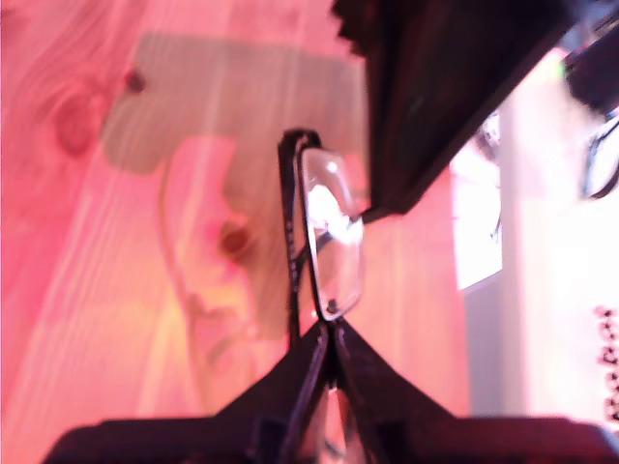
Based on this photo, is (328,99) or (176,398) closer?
(176,398)

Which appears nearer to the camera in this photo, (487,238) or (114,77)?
(114,77)

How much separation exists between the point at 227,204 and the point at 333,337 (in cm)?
13.8

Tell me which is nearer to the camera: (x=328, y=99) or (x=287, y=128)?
(x=287, y=128)

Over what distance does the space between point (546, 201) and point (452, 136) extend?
0.869ft

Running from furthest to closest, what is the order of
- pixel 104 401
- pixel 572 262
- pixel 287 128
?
pixel 572 262, pixel 287 128, pixel 104 401

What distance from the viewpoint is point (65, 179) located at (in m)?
0.207

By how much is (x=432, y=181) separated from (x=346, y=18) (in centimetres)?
7.2

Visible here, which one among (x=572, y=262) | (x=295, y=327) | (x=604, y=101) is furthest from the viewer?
(x=604, y=101)

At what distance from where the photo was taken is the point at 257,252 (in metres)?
0.234

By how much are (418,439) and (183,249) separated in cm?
18.3

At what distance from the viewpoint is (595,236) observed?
1.216 ft

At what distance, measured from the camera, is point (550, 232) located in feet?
1.143

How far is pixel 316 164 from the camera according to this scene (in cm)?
13.4

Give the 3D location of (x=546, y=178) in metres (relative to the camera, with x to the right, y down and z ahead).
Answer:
(0.195, -0.050, 0.371)

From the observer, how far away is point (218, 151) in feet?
0.805

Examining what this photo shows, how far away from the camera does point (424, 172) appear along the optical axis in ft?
0.463

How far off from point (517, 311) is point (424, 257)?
8.5 cm

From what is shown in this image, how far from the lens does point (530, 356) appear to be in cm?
29.6

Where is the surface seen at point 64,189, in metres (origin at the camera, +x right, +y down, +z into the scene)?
(-0.117, -0.022, 0.205)

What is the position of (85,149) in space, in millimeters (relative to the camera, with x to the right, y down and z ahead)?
(-113, -43, 215)

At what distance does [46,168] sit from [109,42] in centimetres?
8.5

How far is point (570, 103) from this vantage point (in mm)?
426
